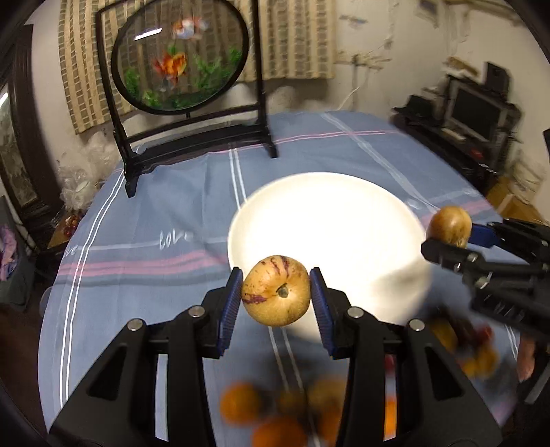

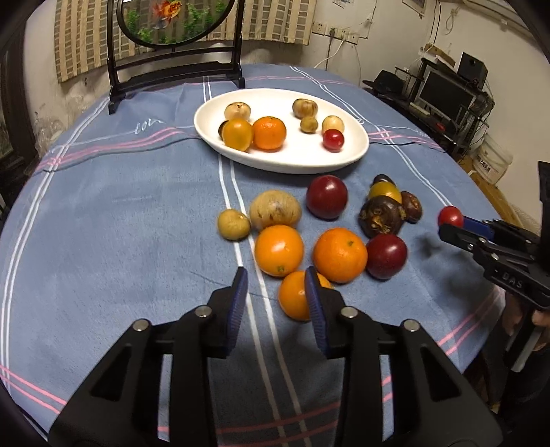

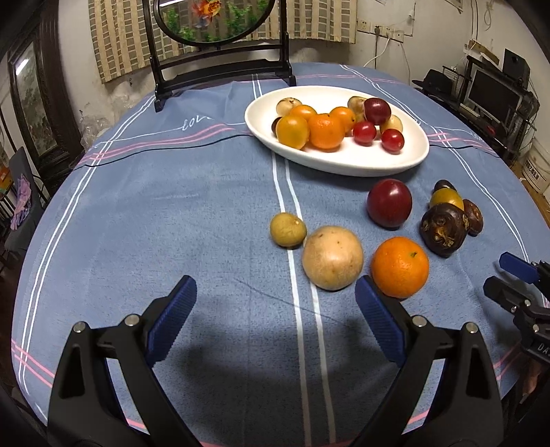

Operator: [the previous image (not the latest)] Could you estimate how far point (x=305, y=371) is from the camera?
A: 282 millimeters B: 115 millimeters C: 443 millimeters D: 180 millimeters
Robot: B
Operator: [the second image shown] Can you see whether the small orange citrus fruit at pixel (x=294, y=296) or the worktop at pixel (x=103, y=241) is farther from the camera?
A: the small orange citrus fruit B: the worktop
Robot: B
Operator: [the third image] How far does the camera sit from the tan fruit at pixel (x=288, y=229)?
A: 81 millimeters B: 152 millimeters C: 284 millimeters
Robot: B
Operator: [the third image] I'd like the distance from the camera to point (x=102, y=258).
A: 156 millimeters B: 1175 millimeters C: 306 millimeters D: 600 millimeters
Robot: A
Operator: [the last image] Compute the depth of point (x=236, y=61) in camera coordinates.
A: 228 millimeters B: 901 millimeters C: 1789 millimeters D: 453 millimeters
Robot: B
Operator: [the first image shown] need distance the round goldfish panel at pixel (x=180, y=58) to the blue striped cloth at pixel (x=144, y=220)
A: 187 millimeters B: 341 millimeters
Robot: B
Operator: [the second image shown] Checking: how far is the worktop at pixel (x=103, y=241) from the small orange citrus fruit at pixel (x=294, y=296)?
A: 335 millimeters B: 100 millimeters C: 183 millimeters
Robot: C
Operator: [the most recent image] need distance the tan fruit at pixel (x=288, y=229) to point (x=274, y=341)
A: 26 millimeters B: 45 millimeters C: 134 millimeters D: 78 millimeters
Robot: D
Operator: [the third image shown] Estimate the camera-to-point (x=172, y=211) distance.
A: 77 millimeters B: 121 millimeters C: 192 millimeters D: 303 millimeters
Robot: C
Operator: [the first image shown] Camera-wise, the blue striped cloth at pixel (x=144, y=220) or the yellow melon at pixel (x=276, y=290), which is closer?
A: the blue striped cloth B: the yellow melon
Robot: B
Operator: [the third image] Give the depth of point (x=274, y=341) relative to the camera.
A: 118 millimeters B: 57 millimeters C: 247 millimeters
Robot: A
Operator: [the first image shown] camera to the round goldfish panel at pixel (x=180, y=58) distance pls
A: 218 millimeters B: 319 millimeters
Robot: B
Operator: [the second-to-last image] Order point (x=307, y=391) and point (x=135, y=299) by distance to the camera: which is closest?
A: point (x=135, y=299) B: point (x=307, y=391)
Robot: B
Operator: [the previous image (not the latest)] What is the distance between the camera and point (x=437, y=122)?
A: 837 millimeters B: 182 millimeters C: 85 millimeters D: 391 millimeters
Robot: A
